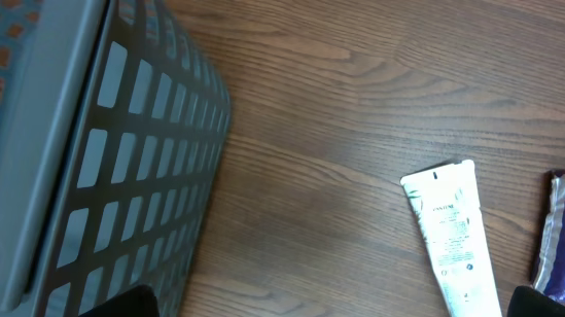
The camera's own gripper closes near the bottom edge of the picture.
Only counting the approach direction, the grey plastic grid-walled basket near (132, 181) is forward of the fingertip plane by 9.2 cm.
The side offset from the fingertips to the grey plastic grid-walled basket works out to 10.5 cm left.
